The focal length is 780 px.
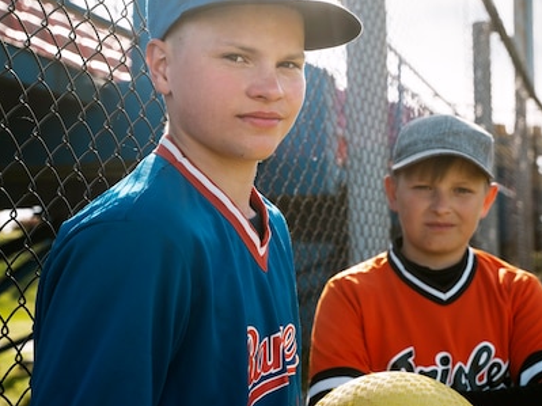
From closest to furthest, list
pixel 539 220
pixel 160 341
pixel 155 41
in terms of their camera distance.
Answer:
pixel 160 341
pixel 155 41
pixel 539 220

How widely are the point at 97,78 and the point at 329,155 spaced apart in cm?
124

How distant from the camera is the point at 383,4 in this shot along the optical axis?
319 centimetres

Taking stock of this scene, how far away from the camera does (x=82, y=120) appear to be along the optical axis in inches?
74.2

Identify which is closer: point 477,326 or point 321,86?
point 477,326

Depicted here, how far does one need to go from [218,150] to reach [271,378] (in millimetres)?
436

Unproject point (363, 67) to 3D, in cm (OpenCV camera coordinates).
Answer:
(38, -56, 317)

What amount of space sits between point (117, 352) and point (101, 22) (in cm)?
295

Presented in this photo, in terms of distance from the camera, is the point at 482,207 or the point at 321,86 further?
the point at 321,86

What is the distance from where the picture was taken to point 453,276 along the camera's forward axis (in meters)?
2.36

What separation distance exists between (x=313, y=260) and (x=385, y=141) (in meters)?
1.04

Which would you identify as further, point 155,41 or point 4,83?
point 4,83

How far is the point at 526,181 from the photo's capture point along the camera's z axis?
247 inches

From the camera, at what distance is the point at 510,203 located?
8263 mm

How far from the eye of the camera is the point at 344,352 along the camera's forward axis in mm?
2094

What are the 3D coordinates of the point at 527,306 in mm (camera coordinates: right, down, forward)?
(765, 308, 2294)

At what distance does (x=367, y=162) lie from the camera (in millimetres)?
3285

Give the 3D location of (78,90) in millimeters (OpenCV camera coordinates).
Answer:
(-883, -518, 3615)

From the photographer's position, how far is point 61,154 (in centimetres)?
377

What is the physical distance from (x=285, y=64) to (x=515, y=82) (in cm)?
473

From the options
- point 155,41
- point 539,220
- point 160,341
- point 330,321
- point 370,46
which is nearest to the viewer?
point 160,341

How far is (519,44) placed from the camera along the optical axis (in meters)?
6.00

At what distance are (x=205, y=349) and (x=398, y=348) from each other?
3.72 feet
